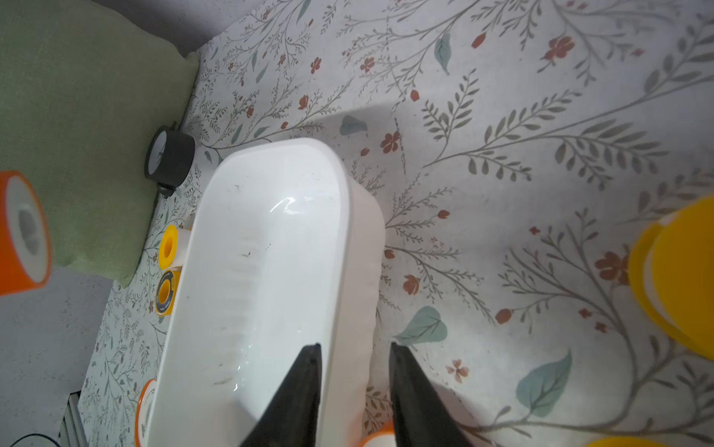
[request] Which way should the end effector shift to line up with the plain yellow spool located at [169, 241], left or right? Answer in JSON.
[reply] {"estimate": "left"}
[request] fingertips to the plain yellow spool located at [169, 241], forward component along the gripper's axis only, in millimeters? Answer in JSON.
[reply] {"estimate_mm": 231}
